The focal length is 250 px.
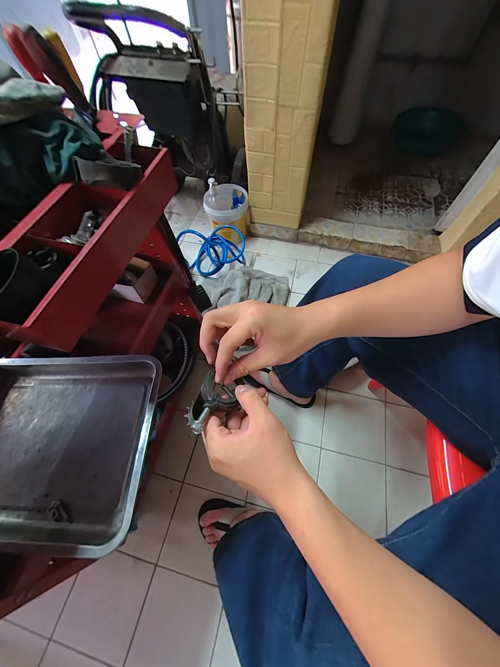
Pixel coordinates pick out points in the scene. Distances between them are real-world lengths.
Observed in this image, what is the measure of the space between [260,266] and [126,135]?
0.810 meters

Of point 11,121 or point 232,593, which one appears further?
point 232,593

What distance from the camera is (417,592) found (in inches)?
7.91

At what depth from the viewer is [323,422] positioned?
2.676 ft

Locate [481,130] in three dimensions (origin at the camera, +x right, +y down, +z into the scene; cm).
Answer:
(120.6, -105.5, 128.1)

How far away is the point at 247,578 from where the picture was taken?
16.93 inches

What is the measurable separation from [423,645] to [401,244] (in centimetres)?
119.6

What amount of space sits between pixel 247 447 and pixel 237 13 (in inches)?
55.45

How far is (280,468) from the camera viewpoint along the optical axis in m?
0.235

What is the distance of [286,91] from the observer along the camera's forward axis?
0.702 meters

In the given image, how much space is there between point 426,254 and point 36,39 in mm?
1250

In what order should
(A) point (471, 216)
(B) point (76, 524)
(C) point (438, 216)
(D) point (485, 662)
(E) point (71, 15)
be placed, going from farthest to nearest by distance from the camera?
(C) point (438, 216) > (A) point (471, 216) > (E) point (71, 15) > (B) point (76, 524) > (D) point (485, 662)

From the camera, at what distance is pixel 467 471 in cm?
41.4

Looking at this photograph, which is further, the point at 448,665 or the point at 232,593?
the point at 232,593

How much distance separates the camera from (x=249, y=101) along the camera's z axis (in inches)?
28.87

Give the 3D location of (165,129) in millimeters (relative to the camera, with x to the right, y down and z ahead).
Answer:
(-318, -768, 925)

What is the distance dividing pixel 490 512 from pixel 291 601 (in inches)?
10.40

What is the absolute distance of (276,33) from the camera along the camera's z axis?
0.594 m

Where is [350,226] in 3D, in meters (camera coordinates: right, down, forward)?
(0.462, -0.491, 1.128)

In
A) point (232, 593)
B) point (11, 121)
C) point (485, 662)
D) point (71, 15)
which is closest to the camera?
point (485, 662)

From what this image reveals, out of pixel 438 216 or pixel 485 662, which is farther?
pixel 438 216

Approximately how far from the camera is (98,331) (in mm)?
595

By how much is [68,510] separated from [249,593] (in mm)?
315
